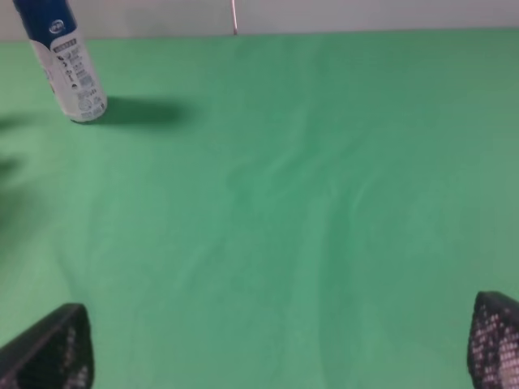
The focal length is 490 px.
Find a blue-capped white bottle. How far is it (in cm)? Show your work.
Pixel: (49, 22)
Opposite edges: (41, 65), (85, 46)
Size in the image = √((85 − 41)² + (65 − 46)²) = 48 px
True size ≈ 4.7 cm
Distance = focal length × true size / size in the image = 490 × 4.7 / 48 = 48.0 cm
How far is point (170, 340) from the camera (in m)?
0.374
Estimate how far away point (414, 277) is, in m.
0.399
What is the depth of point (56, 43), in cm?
47.2
